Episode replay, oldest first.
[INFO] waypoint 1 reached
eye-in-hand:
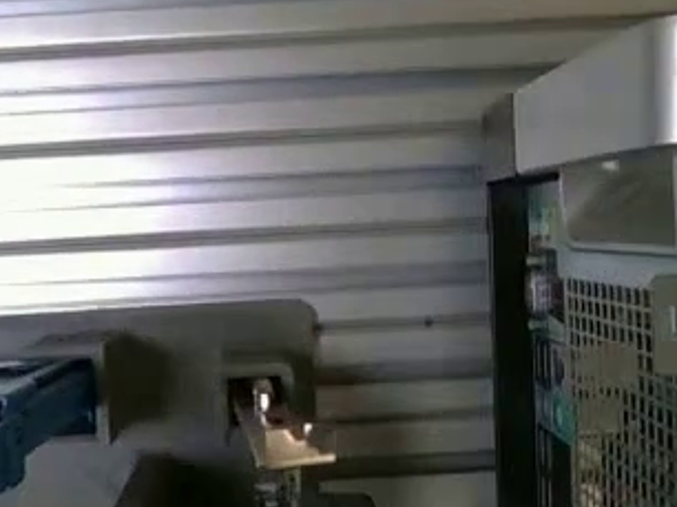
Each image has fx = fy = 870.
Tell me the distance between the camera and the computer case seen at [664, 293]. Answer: approx. 21.6 cm
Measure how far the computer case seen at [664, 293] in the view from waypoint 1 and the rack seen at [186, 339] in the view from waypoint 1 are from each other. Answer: approx. 19.9 cm
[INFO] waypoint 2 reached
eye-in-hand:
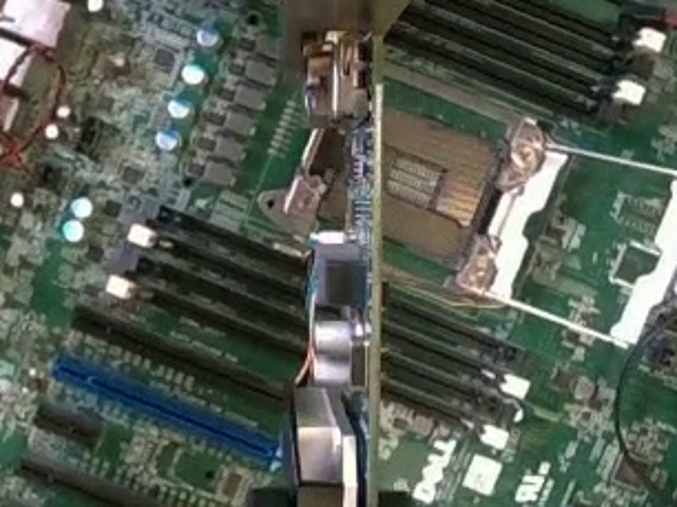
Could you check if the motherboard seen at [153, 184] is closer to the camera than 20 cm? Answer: no
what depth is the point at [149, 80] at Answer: approx. 33.0 cm
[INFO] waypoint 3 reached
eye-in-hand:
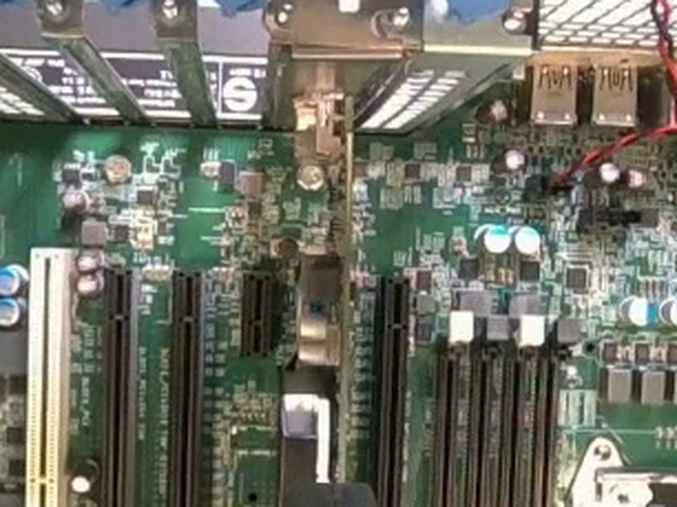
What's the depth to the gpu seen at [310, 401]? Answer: approx. 19.9 cm
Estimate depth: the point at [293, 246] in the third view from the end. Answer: approx. 36.4 cm
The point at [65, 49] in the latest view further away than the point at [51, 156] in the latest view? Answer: no
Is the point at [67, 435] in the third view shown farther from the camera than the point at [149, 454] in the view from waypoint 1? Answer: no
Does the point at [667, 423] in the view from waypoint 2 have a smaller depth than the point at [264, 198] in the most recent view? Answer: no
